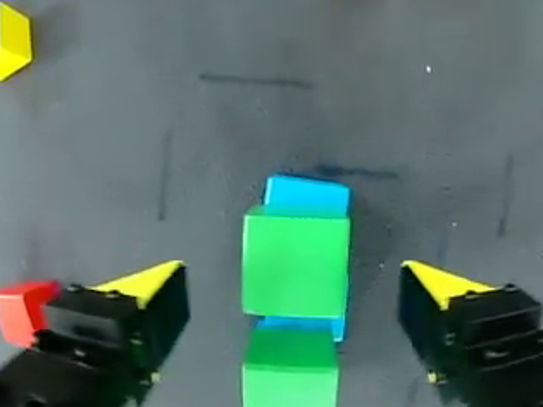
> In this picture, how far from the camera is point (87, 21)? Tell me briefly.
In this image, the depth of point (87, 21) is roughly 15.9 cm.
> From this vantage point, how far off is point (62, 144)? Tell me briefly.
From where the picture was taken, point (62, 144) is about 16.6 cm away.
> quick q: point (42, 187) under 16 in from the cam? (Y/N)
Y.
